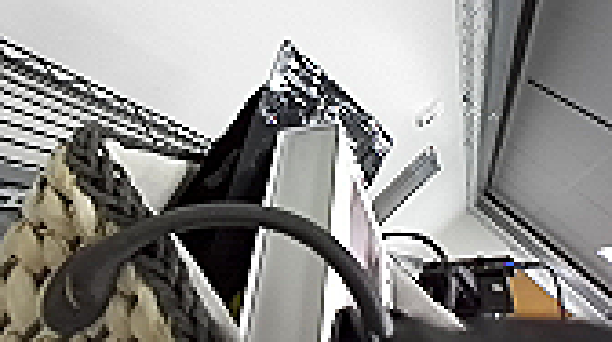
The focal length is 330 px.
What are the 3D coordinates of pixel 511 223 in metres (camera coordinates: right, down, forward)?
(2.143, 0.447, 3.312)

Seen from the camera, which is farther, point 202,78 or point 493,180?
point 493,180

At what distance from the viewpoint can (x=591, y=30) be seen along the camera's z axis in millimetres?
1196

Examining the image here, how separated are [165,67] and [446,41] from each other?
879 mm

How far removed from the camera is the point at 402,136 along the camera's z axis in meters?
1.350

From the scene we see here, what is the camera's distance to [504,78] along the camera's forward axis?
1.483 meters

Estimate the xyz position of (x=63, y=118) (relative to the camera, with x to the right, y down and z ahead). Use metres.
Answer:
(-0.419, -0.109, 0.572)

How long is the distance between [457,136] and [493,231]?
217.2cm

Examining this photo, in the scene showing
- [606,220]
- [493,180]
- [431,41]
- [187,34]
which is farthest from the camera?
[493,180]

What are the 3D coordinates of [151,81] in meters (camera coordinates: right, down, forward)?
(-0.281, -0.184, 0.607)

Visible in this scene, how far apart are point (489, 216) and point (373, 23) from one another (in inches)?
130.08

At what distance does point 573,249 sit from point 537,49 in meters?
2.323

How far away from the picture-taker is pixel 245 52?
676 mm

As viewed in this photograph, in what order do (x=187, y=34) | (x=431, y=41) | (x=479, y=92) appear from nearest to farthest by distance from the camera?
1. (x=187, y=34)
2. (x=431, y=41)
3. (x=479, y=92)

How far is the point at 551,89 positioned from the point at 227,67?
1671mm

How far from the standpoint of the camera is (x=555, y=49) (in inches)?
54.60

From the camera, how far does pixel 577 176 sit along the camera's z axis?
200.0cm

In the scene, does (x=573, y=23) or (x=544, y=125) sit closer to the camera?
(x=573, y=23)

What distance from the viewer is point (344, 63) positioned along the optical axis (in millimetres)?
854

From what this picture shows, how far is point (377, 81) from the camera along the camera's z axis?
0.987 metres

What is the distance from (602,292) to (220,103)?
12.158ft

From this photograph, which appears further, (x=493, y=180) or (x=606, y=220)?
(x=493, y=180)

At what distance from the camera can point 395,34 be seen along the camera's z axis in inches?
34.98
